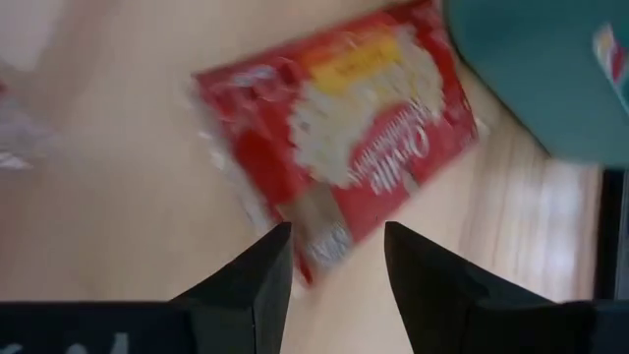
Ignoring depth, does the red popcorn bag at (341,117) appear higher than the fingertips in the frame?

Yes.

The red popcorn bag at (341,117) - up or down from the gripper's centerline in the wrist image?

Up.

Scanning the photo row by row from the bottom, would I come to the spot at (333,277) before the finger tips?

Yes.

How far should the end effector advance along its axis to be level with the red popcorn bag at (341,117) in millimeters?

59 millimetres.

